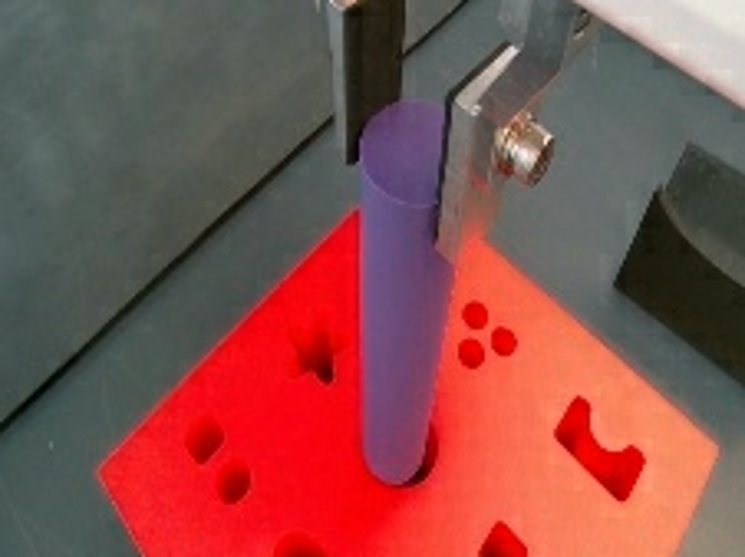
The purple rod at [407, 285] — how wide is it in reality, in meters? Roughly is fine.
Close to 0.03 m.
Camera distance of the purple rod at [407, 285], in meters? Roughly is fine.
I'd say 0.16 m.
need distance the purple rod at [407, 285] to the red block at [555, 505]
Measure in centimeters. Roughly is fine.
Just about 15 cm.
